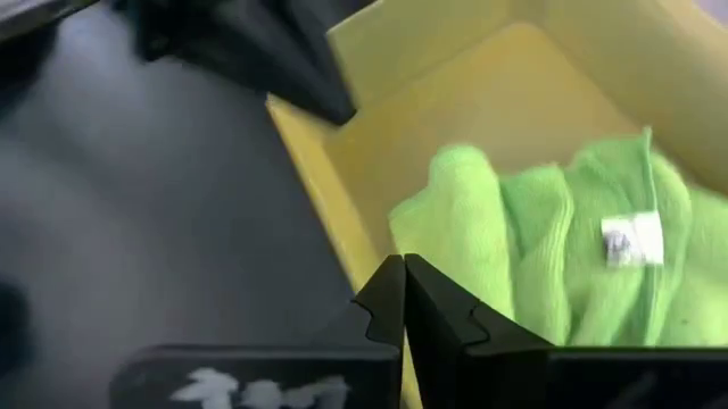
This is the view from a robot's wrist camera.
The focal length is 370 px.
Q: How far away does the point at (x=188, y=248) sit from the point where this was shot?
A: That's 26.2 centimetres.
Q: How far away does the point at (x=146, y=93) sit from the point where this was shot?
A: That's 32.3 centimetres.
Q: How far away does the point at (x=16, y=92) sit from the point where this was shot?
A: That's 36.8 centimetres.
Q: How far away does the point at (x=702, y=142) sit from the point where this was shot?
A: That's 18.5 centimetres.
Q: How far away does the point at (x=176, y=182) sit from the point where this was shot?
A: That's 28.3 centimetres.
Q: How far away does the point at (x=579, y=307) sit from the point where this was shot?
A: That's 15.2 centimetres.
